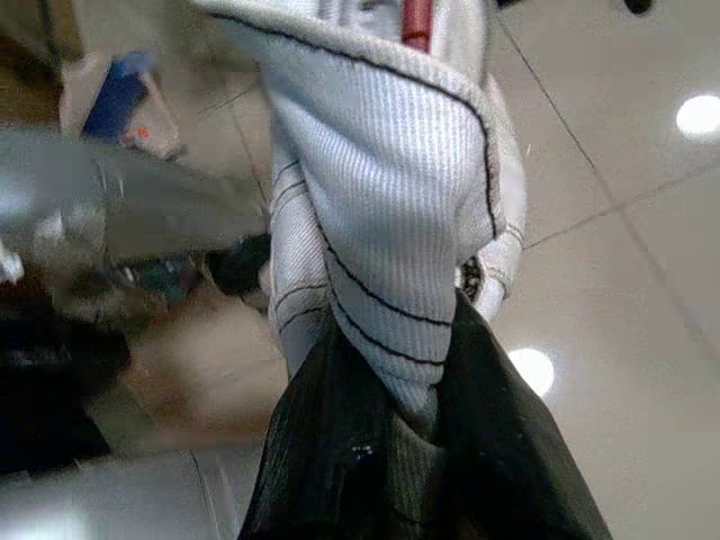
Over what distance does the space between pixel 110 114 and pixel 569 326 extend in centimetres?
102.0

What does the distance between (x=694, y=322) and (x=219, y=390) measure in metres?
0.818

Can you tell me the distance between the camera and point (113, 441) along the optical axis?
894mm

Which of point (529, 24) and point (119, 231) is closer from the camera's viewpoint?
point (119, 231)

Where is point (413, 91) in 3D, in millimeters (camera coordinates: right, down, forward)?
(7, -21, 55)

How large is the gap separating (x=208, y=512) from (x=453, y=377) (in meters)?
0.279

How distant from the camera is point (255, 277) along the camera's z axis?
0.540 meters

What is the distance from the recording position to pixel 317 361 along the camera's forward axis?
6.3 centimetres

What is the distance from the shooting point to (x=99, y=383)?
0.896 metres

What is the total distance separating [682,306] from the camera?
712 mm

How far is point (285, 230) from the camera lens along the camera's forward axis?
0.106m

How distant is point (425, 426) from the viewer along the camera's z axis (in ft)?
0.207

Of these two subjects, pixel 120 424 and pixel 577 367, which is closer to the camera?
pixel 577 367

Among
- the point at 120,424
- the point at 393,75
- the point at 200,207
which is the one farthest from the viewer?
the point at 120,424

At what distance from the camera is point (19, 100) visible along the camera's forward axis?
903 millimetres

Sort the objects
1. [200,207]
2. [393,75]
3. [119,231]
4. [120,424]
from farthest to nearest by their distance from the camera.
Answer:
[120,424], [200,207], [119,231], [393,75]

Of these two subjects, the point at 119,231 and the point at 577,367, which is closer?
the point at 119,231

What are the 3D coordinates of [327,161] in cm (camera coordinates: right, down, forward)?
(-0.4, -1.5, 6.3)

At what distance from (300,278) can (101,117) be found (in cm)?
108.4

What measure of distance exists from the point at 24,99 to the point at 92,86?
0.134 meters

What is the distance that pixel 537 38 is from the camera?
878mm

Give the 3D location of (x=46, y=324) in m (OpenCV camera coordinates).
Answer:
(-0.559, 0.103, 0.811)

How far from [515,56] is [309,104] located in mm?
956
